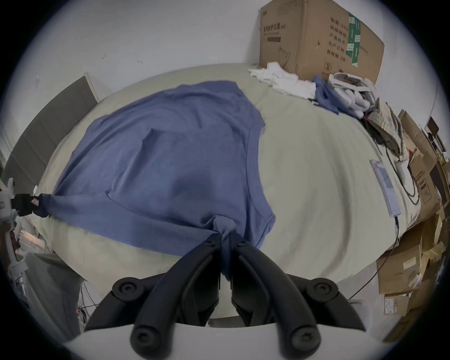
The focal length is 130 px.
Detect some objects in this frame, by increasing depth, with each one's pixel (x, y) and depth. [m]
- blue cloth: [166, 171]; 0.174 m
- white cloth: [282, 81]; 0.344 m

